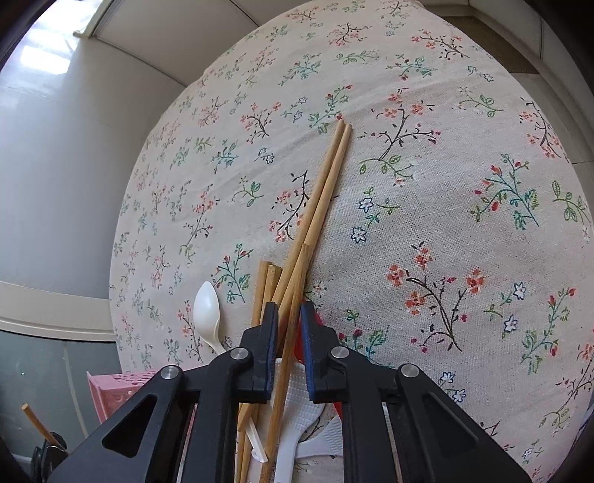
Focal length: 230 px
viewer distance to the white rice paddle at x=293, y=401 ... 13 centimeters
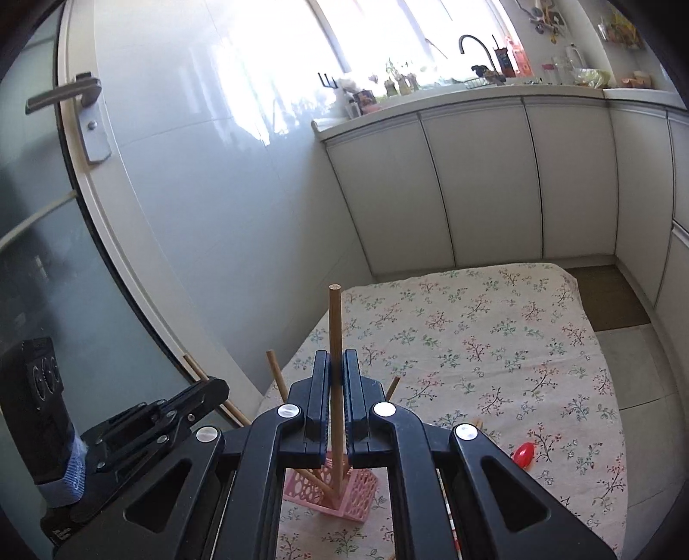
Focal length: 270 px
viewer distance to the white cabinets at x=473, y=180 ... 81 centimeters
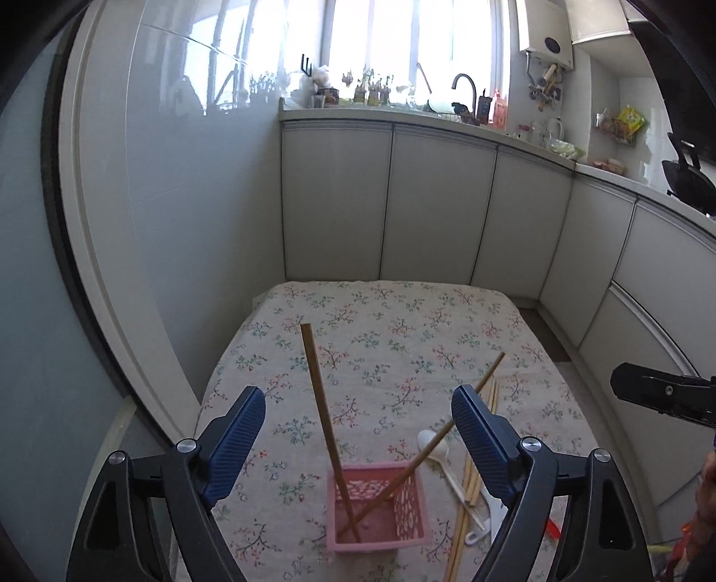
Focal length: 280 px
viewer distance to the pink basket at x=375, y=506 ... 21 centimeters
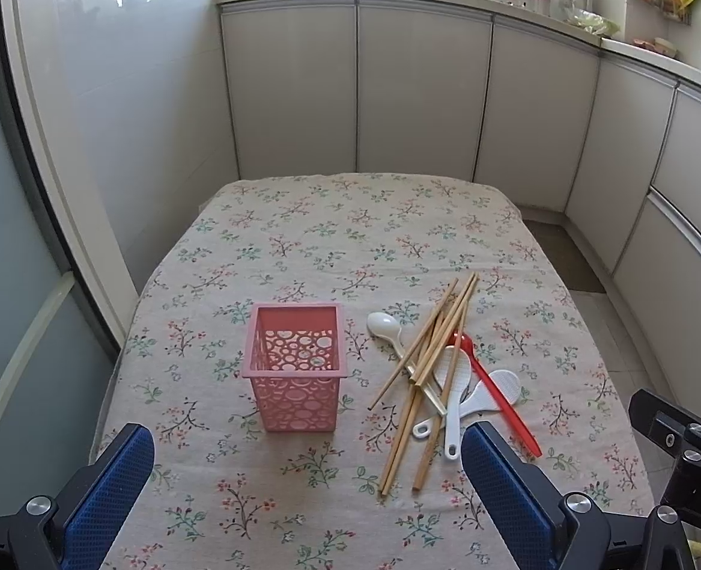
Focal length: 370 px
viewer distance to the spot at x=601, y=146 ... 95 centimeters
